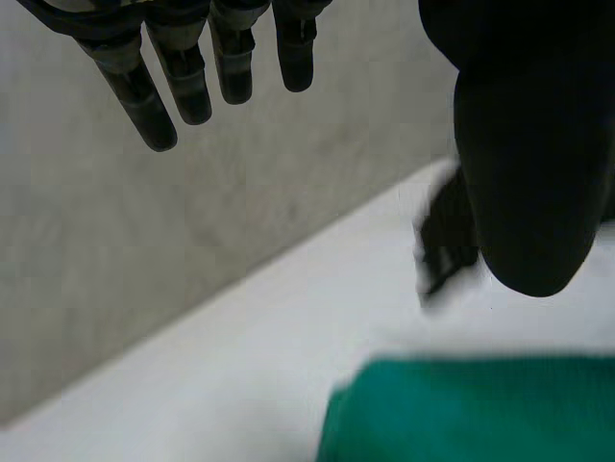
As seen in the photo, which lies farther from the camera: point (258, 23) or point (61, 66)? point (258, 23)
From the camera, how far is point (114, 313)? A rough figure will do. 60 cm
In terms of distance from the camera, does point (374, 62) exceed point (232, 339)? yes
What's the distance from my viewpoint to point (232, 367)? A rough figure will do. 45 cm
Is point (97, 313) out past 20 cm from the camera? yes
